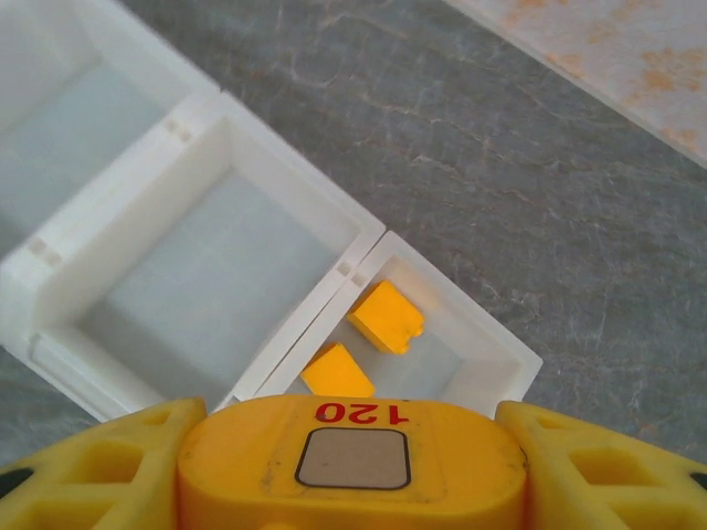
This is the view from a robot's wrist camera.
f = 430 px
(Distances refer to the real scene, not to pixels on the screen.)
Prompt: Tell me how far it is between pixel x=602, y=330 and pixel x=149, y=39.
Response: ~15.2 in

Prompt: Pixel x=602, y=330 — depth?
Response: ~14.0 in

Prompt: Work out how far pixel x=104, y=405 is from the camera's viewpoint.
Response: ~9.2 in

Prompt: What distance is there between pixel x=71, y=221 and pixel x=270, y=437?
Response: ~7.5 in

